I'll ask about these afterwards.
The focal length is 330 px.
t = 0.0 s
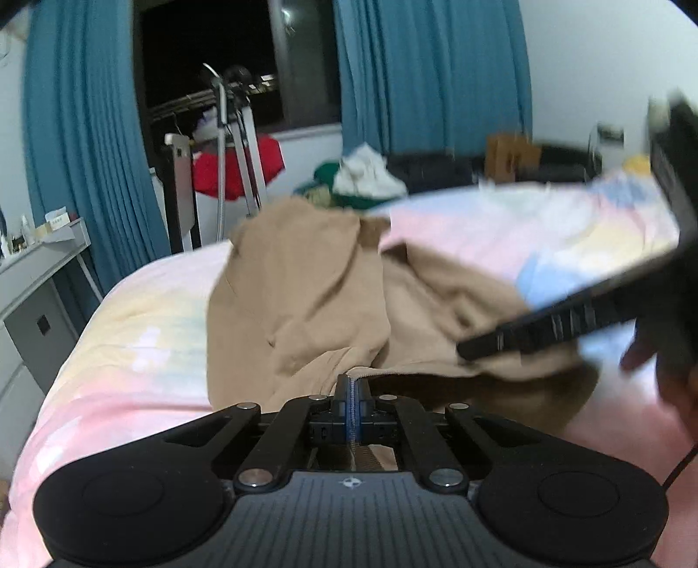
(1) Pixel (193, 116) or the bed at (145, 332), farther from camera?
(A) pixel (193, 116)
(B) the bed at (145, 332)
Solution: A
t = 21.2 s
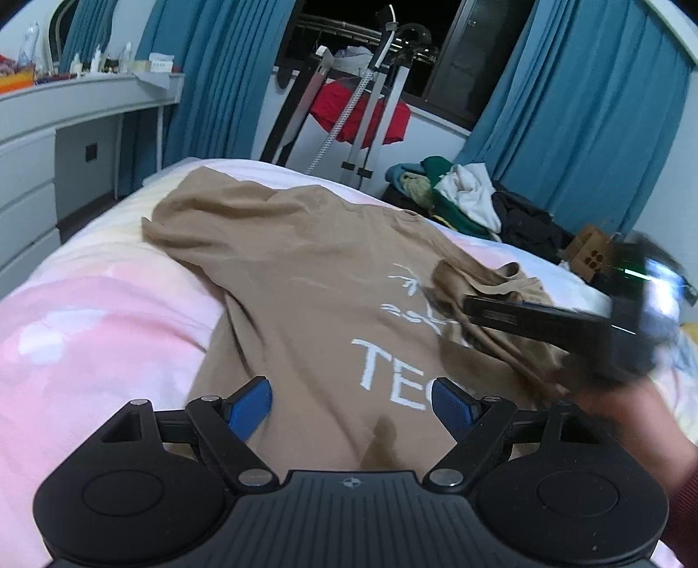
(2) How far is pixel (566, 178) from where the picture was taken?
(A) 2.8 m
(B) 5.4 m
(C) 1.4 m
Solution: C
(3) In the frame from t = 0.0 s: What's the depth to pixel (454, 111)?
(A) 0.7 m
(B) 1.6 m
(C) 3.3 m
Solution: B
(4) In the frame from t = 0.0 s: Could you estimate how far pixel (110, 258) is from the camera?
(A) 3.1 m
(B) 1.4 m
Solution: B
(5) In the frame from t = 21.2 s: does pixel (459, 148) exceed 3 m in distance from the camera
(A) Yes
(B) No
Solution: B
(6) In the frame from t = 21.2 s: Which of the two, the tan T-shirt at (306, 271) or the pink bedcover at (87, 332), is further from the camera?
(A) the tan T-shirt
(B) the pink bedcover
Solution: A
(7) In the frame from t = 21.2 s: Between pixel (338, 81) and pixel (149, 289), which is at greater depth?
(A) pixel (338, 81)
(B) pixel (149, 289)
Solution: A
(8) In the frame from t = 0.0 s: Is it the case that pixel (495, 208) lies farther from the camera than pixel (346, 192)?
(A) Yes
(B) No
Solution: B
